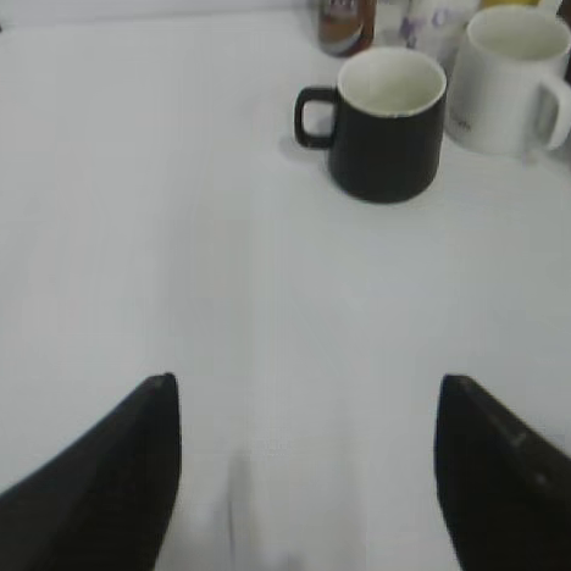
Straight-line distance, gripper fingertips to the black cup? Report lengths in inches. 13.2 inches
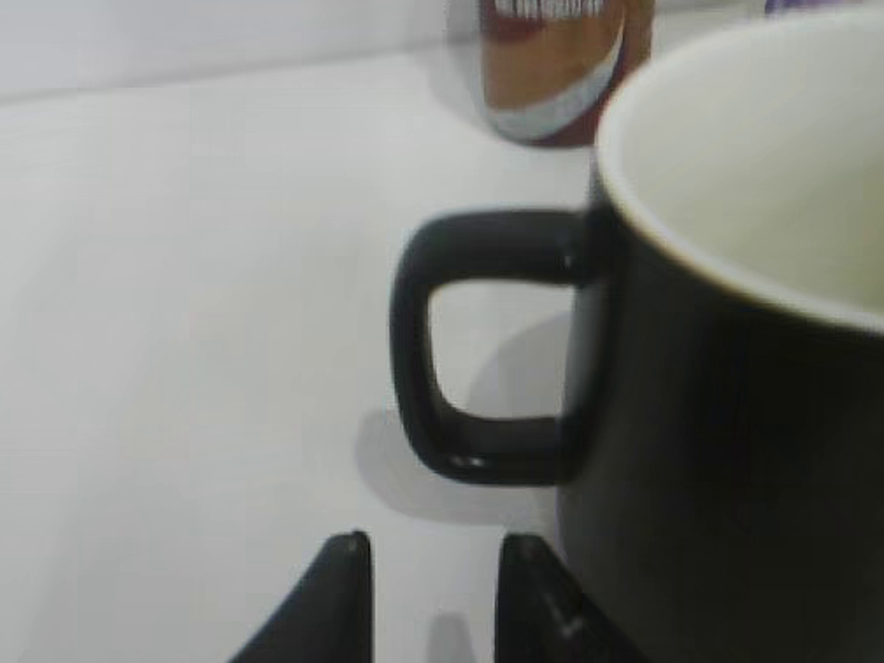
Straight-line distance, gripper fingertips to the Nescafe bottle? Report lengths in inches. 7.8 inches
